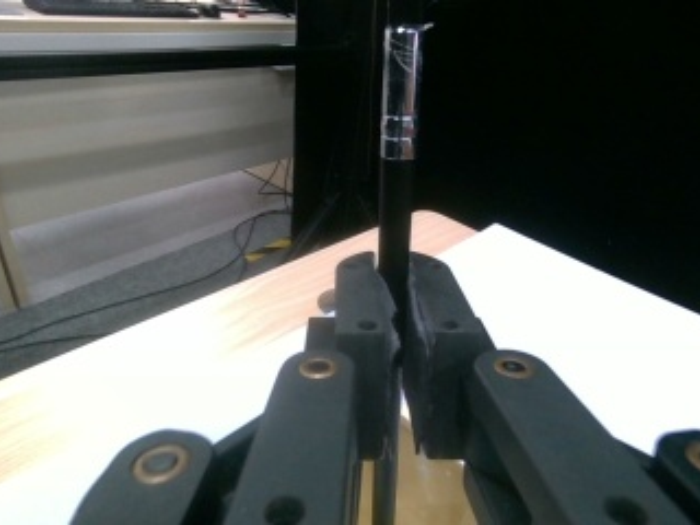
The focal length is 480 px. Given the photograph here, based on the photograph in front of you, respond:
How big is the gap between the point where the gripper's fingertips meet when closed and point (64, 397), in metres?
0.29

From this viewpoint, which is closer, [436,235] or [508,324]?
[508,324]

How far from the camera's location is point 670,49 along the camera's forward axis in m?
0.79

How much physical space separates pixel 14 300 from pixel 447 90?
1.26 meters

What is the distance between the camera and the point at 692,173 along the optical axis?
82.1 centimetres

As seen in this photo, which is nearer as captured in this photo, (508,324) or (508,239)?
(508,324)

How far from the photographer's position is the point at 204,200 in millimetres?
1848

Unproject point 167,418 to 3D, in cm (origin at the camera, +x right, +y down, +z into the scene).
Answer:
(-11.1, 9.5, 28.6)

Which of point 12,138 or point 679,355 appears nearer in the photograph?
point 679,355

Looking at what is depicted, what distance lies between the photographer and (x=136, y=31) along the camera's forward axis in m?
1.13

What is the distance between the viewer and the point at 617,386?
36.5 centimetres

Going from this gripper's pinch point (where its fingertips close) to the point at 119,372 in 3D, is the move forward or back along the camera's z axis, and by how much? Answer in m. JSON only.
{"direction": "forward", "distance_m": 0.224}

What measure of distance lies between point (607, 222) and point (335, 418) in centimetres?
104.2

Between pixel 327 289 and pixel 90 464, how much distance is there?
0.813ft

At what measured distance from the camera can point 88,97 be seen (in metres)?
1.17

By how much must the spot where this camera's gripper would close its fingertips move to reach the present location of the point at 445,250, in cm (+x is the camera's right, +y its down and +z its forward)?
(9.7, -2.0, 41.7)

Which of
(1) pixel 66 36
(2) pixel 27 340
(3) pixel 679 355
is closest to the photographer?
(3) pixel 679 355

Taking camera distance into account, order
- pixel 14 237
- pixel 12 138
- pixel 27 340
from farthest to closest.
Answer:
pixel 14 237 → pixel 27 340 → pixel 12 138

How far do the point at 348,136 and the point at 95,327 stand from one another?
2.947 feet

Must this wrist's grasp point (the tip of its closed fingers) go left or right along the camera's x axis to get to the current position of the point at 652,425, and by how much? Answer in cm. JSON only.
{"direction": "right", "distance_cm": 20.5}

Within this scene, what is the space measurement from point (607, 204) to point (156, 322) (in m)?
0.89

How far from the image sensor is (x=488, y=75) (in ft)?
3.47

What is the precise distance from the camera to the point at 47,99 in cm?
110.1

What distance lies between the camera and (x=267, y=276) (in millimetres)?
461

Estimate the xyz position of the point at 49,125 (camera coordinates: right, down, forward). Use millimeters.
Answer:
(-727, -331, 1125)

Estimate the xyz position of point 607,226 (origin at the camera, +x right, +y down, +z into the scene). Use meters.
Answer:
(0.519, -0.073, 0.958)

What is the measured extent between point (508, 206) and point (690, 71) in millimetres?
429
